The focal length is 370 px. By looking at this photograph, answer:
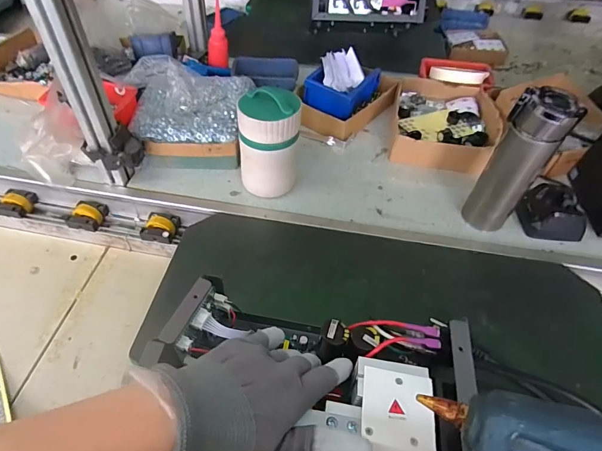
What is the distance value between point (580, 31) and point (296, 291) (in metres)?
1.46

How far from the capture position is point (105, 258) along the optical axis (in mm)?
627

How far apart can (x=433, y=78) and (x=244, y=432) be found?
837 mm

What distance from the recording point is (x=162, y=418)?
7.53 inches

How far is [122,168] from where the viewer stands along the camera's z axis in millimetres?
628

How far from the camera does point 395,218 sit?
630 mm

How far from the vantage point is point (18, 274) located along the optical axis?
599 mm

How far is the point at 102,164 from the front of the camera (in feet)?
1.98

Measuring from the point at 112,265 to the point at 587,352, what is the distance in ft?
2.28

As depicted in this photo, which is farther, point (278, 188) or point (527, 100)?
point (278, 188)

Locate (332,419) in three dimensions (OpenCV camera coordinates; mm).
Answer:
(22, 141, 267)

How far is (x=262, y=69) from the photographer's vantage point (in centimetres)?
88.1

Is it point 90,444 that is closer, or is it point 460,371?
point 90,444

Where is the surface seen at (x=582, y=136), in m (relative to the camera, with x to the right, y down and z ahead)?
(0.503, -0.160, 0.731)

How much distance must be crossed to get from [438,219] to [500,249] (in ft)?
0.33

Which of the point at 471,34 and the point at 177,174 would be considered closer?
the point at 177,174

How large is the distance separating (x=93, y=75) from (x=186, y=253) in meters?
0.28

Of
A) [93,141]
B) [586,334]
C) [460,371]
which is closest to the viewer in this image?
[460,371]

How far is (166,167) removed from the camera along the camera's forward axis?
65.6 centimetres

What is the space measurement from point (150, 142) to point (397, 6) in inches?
29.21

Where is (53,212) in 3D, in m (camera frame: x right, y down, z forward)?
(-0.470, -0.025, 0.666)

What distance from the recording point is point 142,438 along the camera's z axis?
0.19 metres

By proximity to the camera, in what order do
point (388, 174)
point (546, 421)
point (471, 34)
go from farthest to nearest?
1. point (471, 34)
2. point (388, 174)
3. point (546, 421)
